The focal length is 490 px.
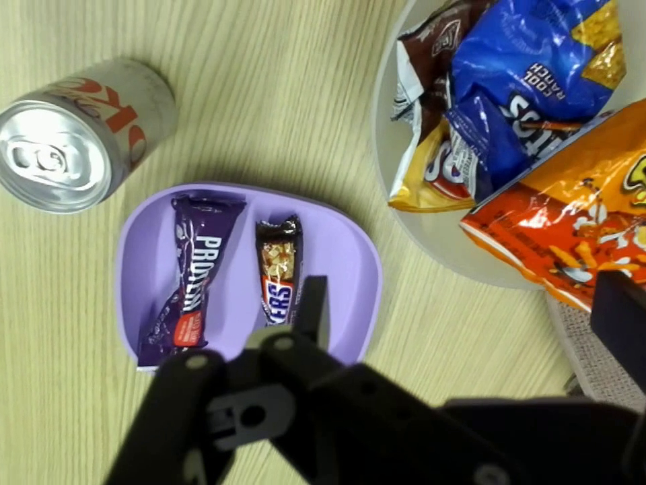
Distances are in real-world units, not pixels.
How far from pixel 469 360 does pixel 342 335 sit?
4.62 inches

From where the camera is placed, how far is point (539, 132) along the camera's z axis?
246 mm

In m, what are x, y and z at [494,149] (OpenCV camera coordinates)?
(0.081, -0.044, 0.226)

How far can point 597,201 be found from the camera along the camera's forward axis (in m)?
0.208

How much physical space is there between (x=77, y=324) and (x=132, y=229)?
11.7cm

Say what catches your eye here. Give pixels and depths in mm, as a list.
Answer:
- pale wood-grain table (2, 304): 413 mm
- brown packet (435, 54): 233 mm
- mostly covered yellow packet (428, 169): 265 mm

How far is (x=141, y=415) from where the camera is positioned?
0.096m

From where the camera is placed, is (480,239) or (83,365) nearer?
(480,239)

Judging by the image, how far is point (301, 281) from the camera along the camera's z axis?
38.8 centimetres

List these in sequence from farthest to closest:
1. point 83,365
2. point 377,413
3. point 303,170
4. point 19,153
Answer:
1. point 83,365
2. point 303,170
3. point 19,153
4. point 377,413

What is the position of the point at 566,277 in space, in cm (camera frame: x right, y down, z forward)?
(12.2, 1.8, 23.8)

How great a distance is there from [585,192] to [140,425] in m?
0.195

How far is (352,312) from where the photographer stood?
1.304 feet

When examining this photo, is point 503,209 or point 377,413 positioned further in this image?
point 503,209

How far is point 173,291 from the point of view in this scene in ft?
1.302

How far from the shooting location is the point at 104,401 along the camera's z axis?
0.462m

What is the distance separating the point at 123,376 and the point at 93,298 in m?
0.082

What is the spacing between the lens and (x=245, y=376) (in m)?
0.115
